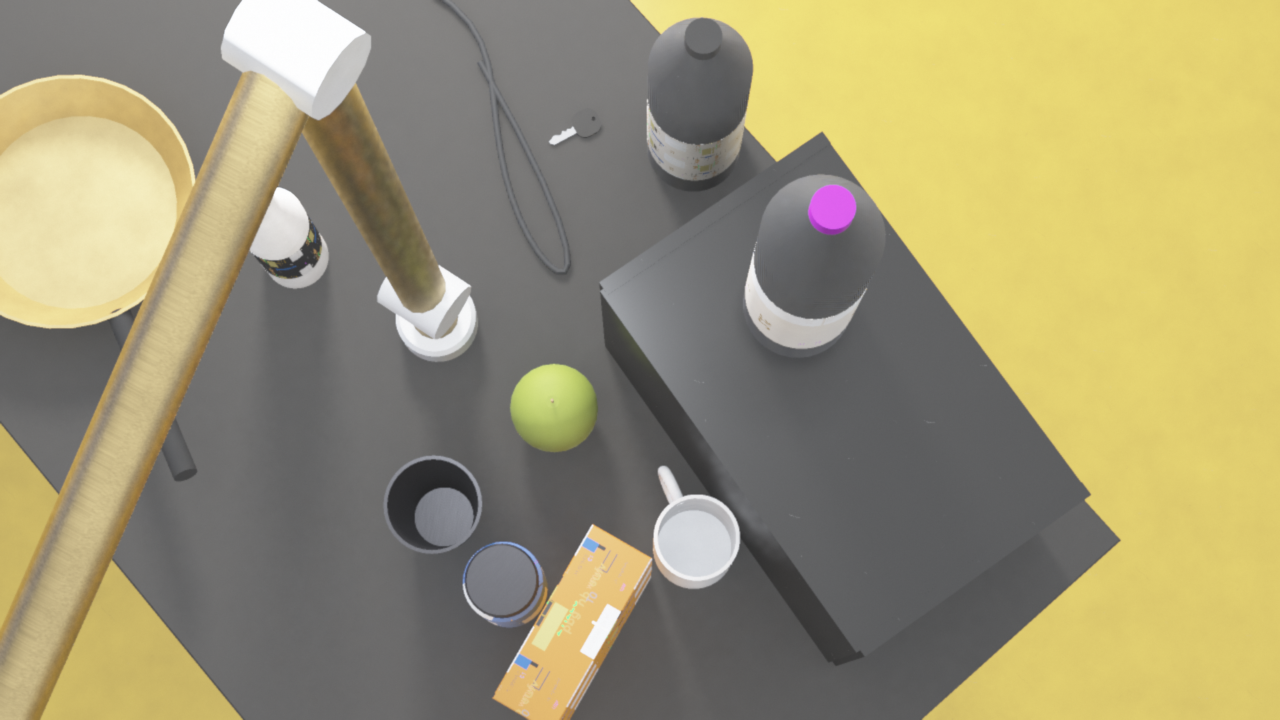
**Question:** Give me the range from the camera to the box at column 575, row 628. Reply in plain English.
**Answer:** 1.63 meters from the camera.

**Question:** How far is the box at column 575, row 628 to the bottle at column 290, row 243? Reply in plain English.
**Answer:** Straight line: 0.42 meters.

**Question:** How far does the camera sit from the pan at column 87, row 208? Reply in plain English.
**Answer:** 1.90 meters from the camera.

**Question:** How much distance separates the camera from the surface at column 382, row 555? Reply in plain English.
**Answer:** I'd say 1.85 meters.

